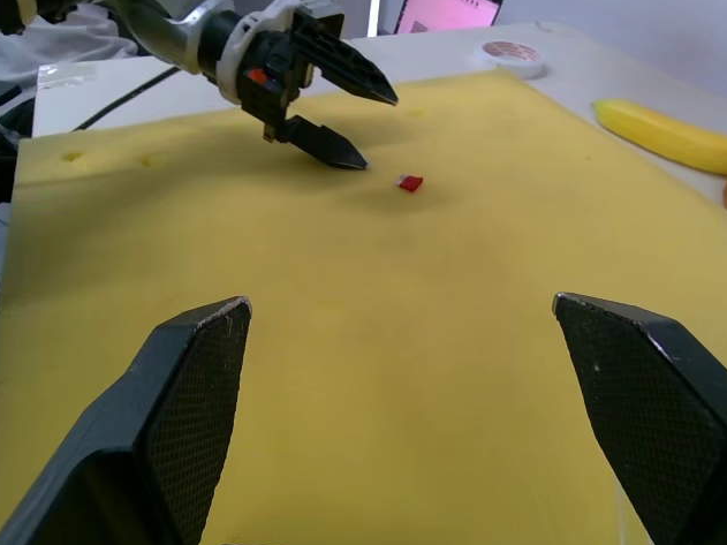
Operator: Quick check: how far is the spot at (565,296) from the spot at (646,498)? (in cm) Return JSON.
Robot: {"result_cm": 4.2}
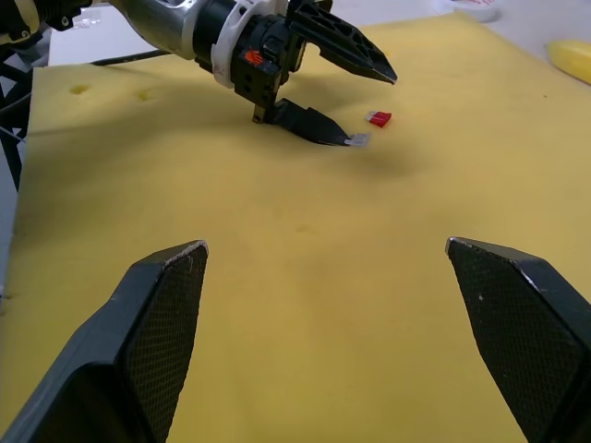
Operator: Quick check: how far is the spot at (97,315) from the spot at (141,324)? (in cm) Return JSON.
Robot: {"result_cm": 0.8}
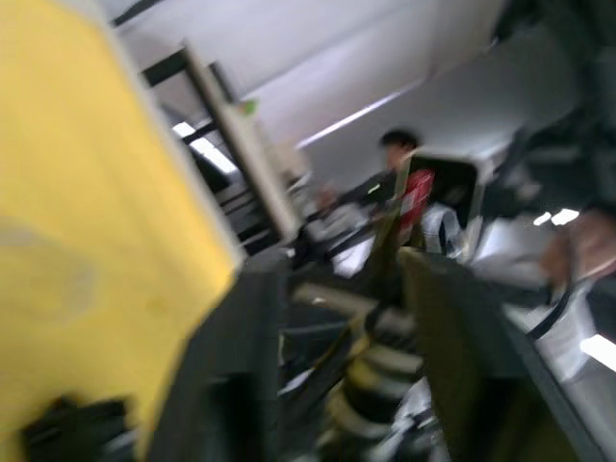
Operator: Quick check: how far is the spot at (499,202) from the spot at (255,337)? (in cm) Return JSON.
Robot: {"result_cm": 18.6}
